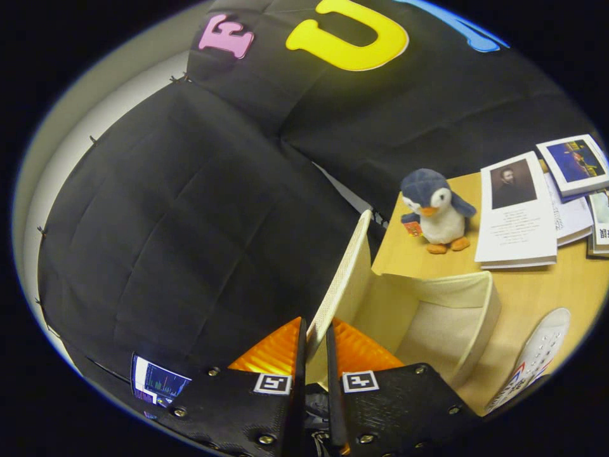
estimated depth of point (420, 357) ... 28 centimetres
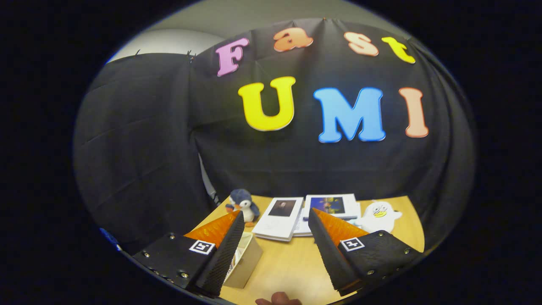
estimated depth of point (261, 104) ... 76 centimetres
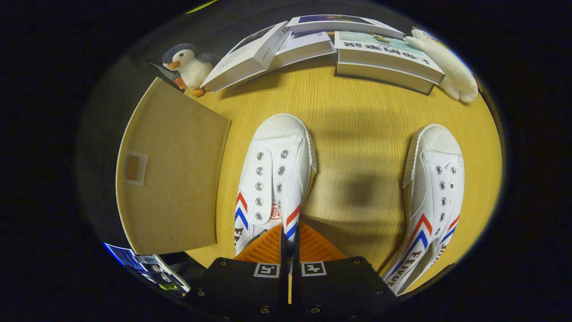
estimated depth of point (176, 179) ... 16 centimetres
